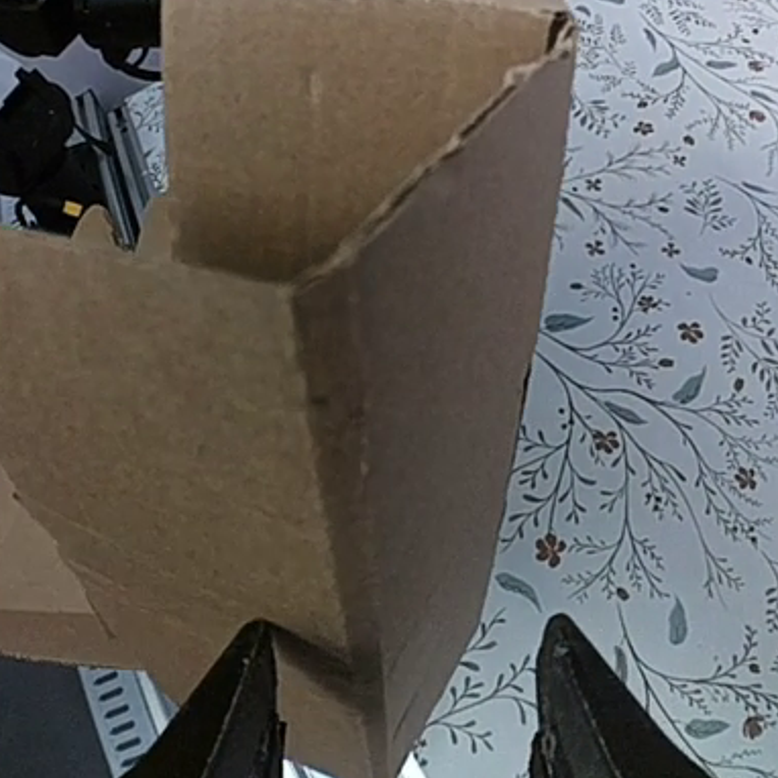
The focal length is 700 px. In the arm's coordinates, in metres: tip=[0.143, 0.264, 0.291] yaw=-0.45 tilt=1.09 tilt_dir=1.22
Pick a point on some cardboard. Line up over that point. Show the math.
Cardboard: at (251, 416)
Going straight down, the gripper lands at: (509, 714)
Offset right in the image ~ -0.006 m
Offset up in the image ~ 0.017 m
Image right, in the arm's axes = (cos(yaw), sin(yaw)) = (cos(-0.45), sin(-0.45)) = (0.900, -0.435)
Image up, in the arm's axes = (-sin(yaw), cos(yaw)) = (0.435, 0.900)
Move = offset right * image right + offset up * image up = -0.006 * (0.900, -0.435) + 0.017 * (0.435, 0.900) = (0.002, 0.018) m
New position = tip + move = (0.143, 0.264) + (0.002, 0.018) = (0.145, 0.282) m
Distance to move = sqrt(0.002**2 + 0.018**2) = 0.018 m
Lined up to begin with (within 0.02 m)? 0.018 < 0.02, so yes
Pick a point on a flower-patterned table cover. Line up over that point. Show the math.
Flower-patterned table cover: at (774, 487)
Going straight down, the gripper lands at: (509, 714)
Offset right in the image ~ 0.166 m
Offset up in the image ~ 0.106 m
Image right, in the arm's axes = (cos(yaw), sin(yaw)) = (cos(-0.45), sin(-0.45)) = (0.900, -0.435)
Image up, in the arm's axes = (-sin(yaw), cos(yaw)) = (0.435, 0.900)
Move = offset right * image right + offset up * image up = 0.166 * (0.900, -0.435) + 0.106 * (0.435, 0.900) = (0.196, 0.023) m
New position = tip + move = (0.143, 0.264) + (0.196, 0.023) = (0.339, 0.287) m
Distance to move = sqrt(0.196**2 + 0.023**2) = 0.197 m
Lined up to begin with (within 0.02 m)? 0.197 >= 0.02, so no
